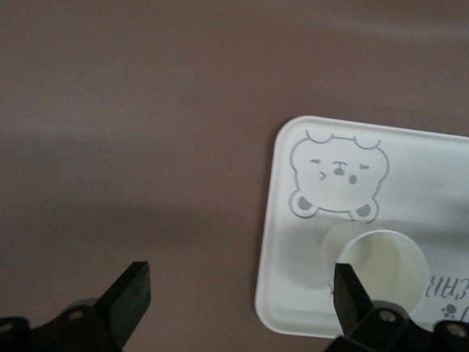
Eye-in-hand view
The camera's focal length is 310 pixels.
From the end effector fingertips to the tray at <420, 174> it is 24.3cm.
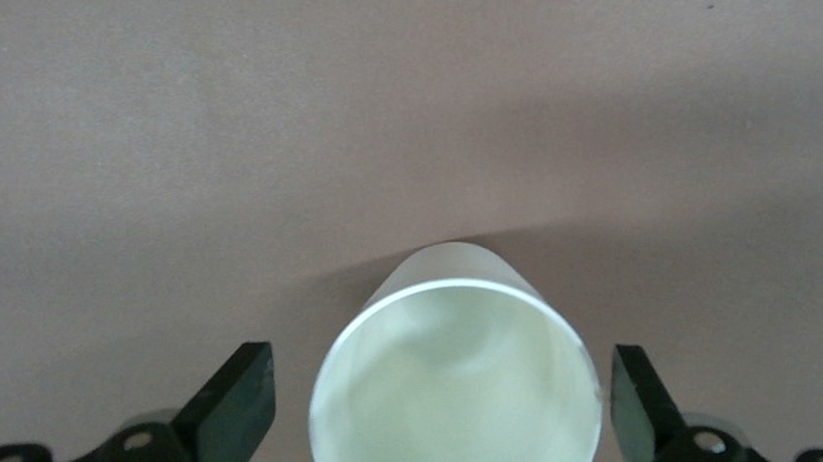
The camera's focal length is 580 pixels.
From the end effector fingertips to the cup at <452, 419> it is 5.0cm.
